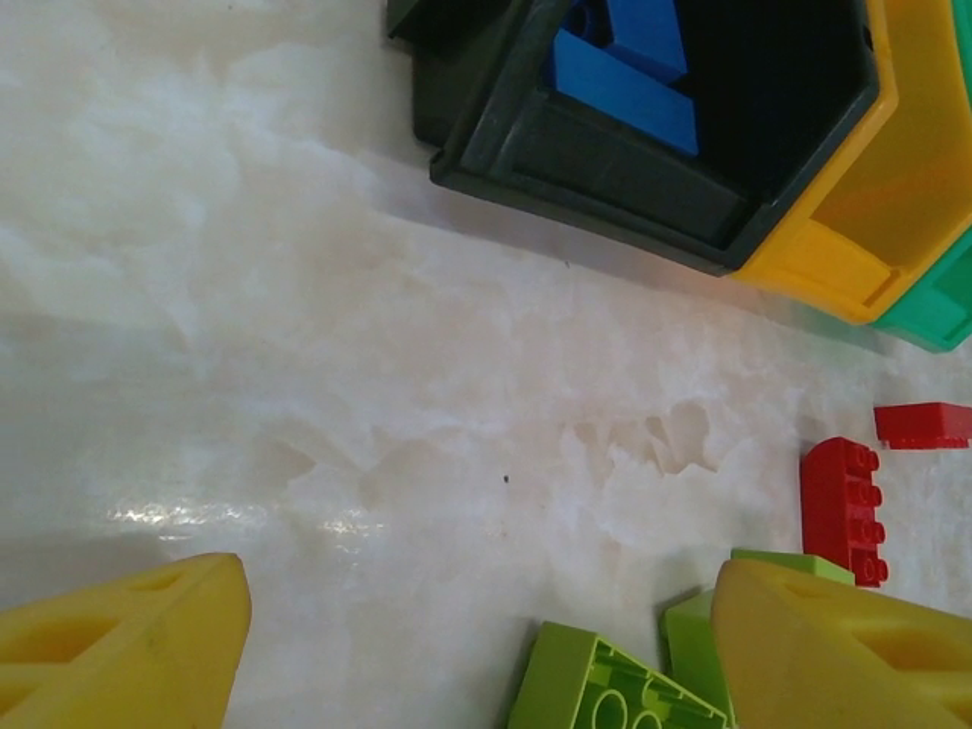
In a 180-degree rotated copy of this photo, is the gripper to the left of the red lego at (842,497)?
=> No
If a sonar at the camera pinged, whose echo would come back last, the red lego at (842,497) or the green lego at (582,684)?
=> The red lego
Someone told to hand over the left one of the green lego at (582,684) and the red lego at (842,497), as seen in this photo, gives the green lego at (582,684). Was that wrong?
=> No
